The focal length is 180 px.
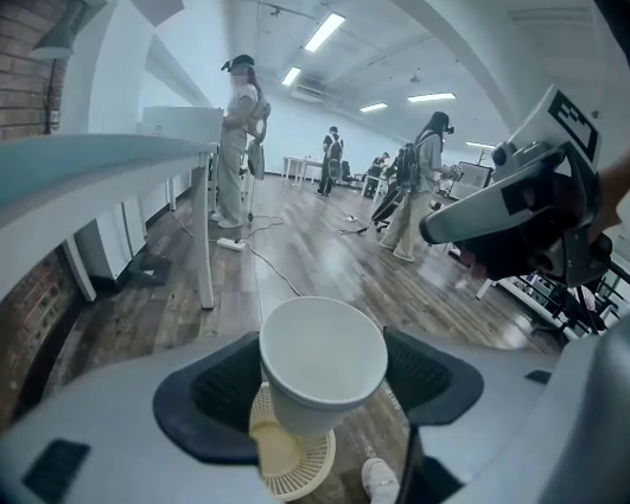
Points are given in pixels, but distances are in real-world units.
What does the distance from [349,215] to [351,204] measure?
996 millimetres

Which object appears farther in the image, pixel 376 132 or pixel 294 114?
pixel 376 132

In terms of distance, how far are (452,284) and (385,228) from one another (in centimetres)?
133.2

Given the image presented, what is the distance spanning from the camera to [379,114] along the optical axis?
4.803 meters

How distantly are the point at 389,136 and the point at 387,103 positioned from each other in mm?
1348

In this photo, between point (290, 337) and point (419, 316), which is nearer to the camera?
point (290, 337)

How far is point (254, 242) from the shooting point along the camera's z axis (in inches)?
61.25

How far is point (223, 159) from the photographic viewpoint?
4.566ft

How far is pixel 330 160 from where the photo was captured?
3.829 m

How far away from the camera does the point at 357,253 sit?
179.7 cm

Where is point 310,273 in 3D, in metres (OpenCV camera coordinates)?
(-0.035, 0.159, 1.324)

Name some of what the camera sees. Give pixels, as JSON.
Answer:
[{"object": "cup", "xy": [322, 367]}, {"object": "bin", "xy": [293, 461]}]

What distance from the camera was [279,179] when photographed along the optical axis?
201.87 inches

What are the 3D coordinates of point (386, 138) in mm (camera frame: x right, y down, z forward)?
(2449, -3919, 5285)

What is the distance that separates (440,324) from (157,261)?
1971 millimetres

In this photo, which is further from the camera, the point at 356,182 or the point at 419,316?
the point at 356,182

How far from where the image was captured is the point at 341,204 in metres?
3.710

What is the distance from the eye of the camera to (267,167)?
5215mm
